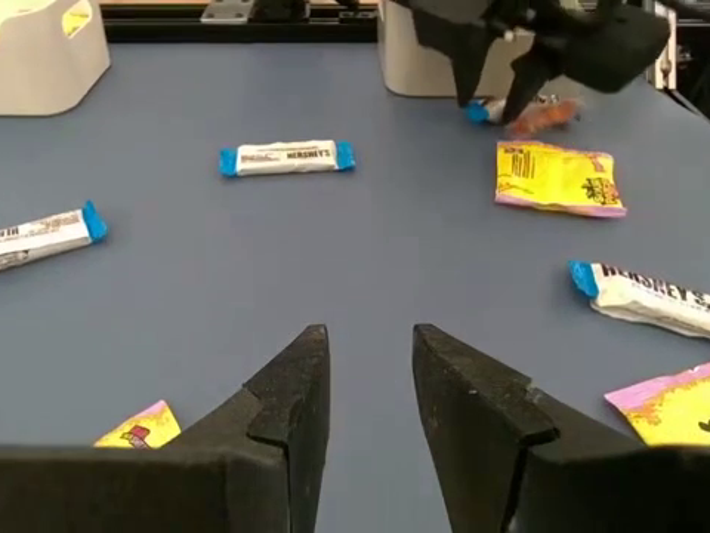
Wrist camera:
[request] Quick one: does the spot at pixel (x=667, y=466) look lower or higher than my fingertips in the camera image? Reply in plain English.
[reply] In the camera image, the spot at pixel (x=667, y=466) appears lower than the fingertips.
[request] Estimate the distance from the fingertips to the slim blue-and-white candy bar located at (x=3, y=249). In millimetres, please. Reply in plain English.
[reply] Distance from the claw tips to the slim blue-and-white candy bar located at (x=3, y=249) is estimated at 250 millimetres.
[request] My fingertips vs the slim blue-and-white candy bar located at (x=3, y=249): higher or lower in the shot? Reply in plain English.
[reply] In the shot, the fingertips appear lower than the slim blue-and-white candy bar located at (x=3, y=249).
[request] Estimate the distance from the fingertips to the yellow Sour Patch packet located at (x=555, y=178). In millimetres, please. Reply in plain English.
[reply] Distance from the claw tips to the yellow Sour Patch packet located at (x=555, y=178) is estimated at 262 millimetres.
